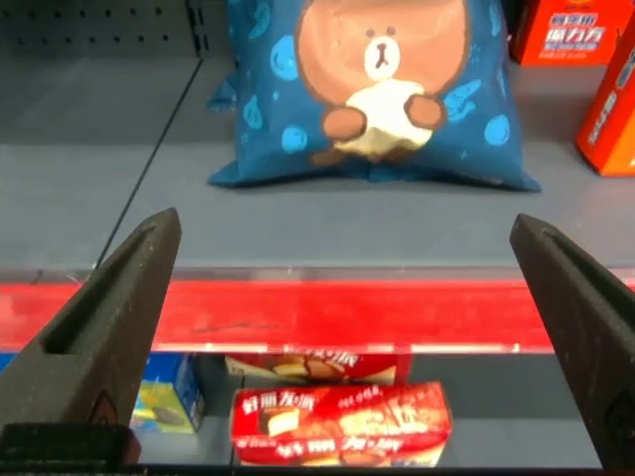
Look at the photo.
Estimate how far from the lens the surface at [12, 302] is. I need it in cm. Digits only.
22.9
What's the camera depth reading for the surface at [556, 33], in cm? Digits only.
39.6
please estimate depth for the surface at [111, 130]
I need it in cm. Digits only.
33.4
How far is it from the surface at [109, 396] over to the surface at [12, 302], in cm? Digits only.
19.4
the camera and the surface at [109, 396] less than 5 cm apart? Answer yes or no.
no
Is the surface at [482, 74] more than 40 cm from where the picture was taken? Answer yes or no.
no
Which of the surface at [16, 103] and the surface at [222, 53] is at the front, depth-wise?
surface at [16, 103]
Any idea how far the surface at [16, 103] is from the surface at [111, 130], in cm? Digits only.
10.8
